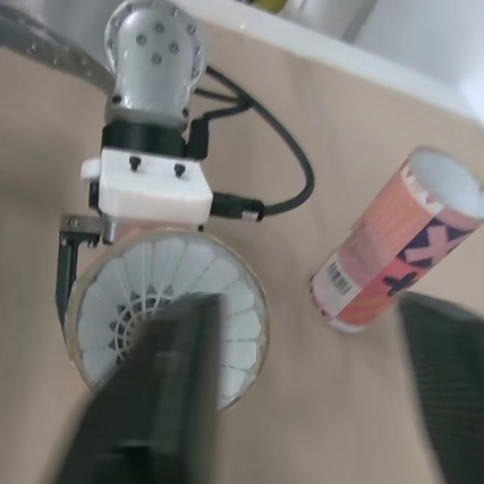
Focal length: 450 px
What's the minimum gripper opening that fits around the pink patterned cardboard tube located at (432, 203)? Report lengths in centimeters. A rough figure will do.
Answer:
6
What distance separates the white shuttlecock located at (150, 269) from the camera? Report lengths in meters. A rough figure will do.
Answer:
0.16
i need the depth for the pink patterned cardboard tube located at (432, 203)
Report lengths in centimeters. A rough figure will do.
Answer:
27
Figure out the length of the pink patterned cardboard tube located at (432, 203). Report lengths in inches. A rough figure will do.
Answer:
6
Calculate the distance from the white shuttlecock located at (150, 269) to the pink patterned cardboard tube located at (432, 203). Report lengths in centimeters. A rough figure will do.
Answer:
19
